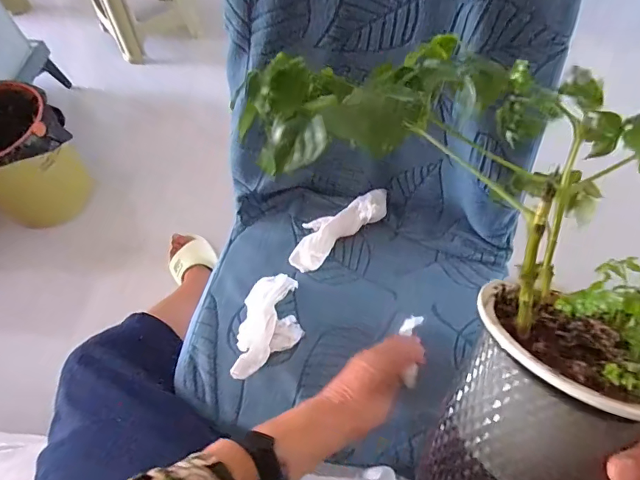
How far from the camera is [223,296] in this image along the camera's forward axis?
1.908 ft

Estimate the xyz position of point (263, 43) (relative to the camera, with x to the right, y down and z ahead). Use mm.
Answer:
(-61, -212, 465)

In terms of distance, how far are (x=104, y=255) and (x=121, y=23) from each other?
82.8 cm

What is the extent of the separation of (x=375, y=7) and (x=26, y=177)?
971 millimetres

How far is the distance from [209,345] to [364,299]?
0.204 m

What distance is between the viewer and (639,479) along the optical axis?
19.7 centimetres

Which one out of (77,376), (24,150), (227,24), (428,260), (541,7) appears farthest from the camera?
(24,150)

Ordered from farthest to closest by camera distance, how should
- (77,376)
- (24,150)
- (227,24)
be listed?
(24,150) > (77,376) > (227,24)

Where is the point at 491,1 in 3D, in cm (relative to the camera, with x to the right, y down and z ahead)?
(15.9, -22.1, 39.2)

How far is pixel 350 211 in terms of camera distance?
60.1cm

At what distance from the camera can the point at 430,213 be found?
61.2cm

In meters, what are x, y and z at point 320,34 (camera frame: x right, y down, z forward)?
(0.000, -0.214, 0.450)

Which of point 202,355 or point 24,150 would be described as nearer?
point 202,355

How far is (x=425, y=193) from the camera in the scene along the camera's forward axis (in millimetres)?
609

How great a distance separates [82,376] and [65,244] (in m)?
1.174

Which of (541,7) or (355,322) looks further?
(355,322)

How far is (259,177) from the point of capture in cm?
61.4

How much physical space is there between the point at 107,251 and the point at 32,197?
60.2cm

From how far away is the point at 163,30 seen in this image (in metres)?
1.522

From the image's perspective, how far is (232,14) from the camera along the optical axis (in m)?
0.455

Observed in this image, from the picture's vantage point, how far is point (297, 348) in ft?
1.773

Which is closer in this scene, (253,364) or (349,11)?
(349,11)

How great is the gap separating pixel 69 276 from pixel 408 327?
4.961ft
